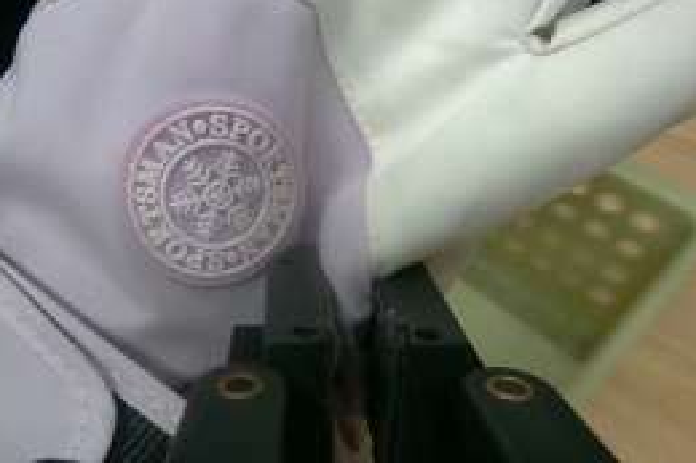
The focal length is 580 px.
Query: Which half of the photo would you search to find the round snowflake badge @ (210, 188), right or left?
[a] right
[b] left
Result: [b] left
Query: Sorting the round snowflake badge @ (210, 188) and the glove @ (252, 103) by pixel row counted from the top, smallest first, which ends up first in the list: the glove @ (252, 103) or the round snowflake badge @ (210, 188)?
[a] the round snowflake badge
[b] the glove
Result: [b] the glove
